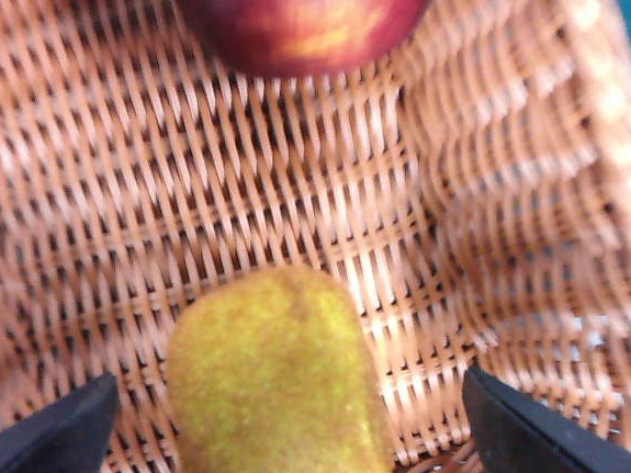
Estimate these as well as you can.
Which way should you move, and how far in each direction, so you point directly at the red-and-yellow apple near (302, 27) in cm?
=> right: 0.1, up: 8.2
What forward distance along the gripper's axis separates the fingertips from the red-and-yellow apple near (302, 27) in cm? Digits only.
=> 2.5
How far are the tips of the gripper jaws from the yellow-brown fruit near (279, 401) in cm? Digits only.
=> 1.3
